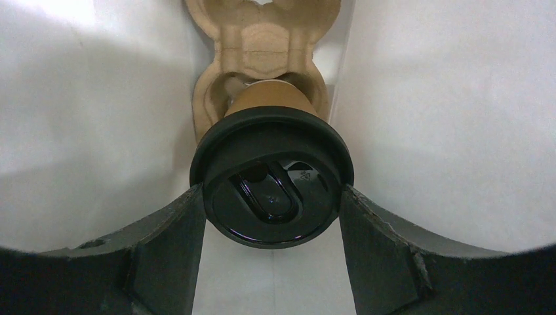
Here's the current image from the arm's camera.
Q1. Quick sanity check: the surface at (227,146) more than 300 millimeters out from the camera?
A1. no

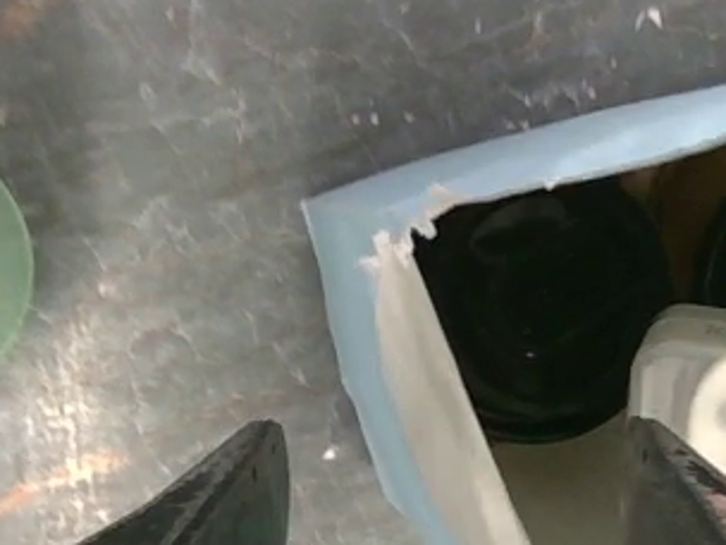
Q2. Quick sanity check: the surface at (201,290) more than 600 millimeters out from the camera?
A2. no

